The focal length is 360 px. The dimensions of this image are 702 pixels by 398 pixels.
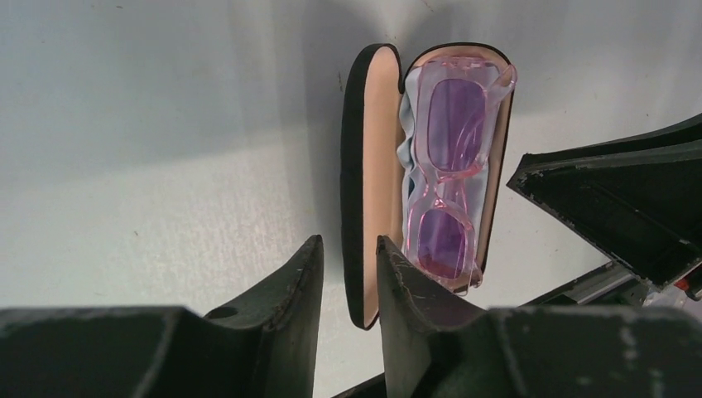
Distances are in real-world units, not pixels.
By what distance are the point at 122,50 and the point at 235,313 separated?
0.429ft

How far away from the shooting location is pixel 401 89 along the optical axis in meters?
0.202

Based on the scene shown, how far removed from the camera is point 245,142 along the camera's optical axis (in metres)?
0.180

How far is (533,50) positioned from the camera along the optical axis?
0.252m

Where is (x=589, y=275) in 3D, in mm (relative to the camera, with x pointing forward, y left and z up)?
(428, -287, -91)

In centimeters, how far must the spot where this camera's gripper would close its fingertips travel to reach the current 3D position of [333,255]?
8.6

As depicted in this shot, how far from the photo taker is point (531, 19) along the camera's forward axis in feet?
0.789

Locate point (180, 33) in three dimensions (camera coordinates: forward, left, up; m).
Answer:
(0.150, 0.074, 0.071)

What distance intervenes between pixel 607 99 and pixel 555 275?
0.613 feet

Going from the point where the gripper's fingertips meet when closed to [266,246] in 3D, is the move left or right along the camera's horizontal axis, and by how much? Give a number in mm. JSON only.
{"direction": "left", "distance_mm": 49}

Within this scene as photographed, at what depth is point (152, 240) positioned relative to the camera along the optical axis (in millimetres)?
175

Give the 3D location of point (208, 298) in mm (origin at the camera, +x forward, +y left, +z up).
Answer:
(201, 82, -55)

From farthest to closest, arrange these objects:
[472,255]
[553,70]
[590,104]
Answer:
[590,104] > [553,70] > [472,255]

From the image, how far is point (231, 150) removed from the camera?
17.8cm

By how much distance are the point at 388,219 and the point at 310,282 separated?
4.96 inches

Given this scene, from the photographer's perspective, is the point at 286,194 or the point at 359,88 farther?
the point at 286,194

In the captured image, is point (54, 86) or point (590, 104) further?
point (590, 104)

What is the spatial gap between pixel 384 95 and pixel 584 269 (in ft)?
1.204

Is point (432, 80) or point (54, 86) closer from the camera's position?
point (54, 86)

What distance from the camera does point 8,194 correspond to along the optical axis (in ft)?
0.467

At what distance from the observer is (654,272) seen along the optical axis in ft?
0.536

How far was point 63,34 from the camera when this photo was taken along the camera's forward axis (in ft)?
0.437

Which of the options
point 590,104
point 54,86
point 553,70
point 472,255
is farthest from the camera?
point 590,104

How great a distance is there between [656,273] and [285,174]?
0.187 metres

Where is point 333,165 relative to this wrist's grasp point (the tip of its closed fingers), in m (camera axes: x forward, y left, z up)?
(0.059, 0.010, 0.038)

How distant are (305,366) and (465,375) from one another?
0.058 meters

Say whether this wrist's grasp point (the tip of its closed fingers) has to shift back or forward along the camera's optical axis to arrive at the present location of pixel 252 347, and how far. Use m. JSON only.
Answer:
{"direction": "back", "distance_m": 0.103}
